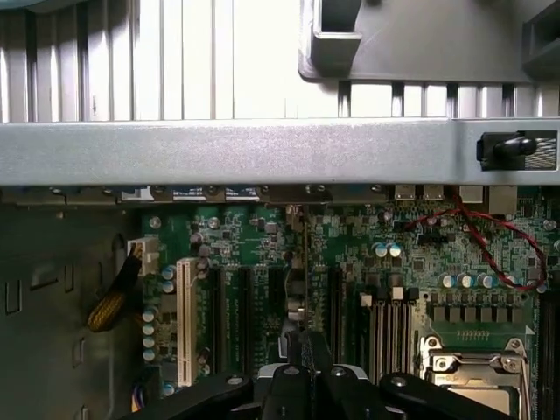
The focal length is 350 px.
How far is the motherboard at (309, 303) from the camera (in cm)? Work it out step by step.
Real size ≈ 27.6 cm
Opposite edges: (143, 303), (539, 303)
Size in the image = 539 - 143 = 396 px
Depth = focal length · real size / size in the image = 350 · 27.6 / 396 = 24.4 cm
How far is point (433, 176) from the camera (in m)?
0.086
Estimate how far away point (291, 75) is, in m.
0.252
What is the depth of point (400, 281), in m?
0.233
